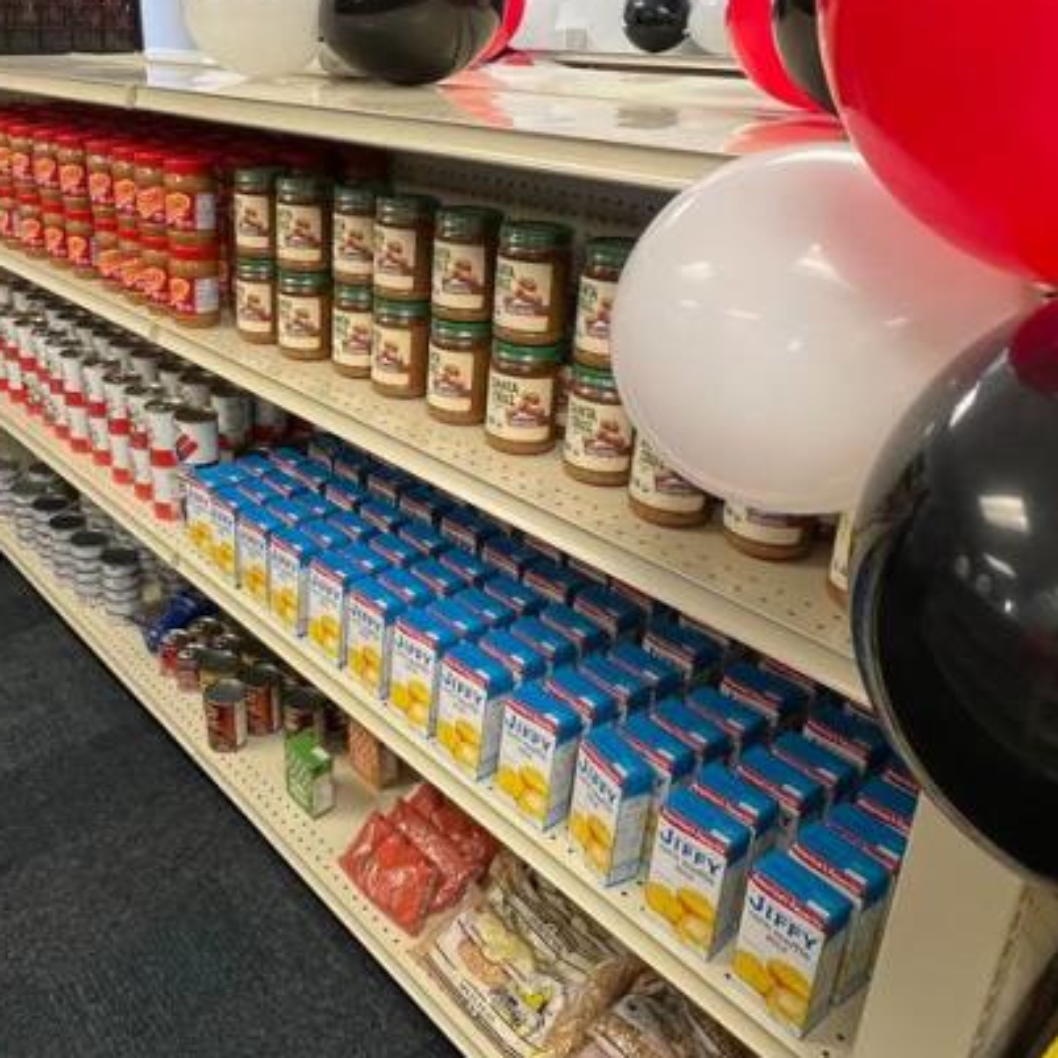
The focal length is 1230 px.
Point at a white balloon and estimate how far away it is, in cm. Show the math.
Pixel: (793, 327)
Opposite edges: (635, 422), (935, 238)
Span in the image = √((935 − 635)² + (422 − 238)²) = 352 px
Physical span ≈ 20.2 cm
Depth = focal length × physical span ÷ span in the image = 1230 × 20.2 ÷ 352 = 70.6 cm
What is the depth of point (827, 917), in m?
0.951
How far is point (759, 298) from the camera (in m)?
0.697
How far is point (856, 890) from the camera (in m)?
0.966
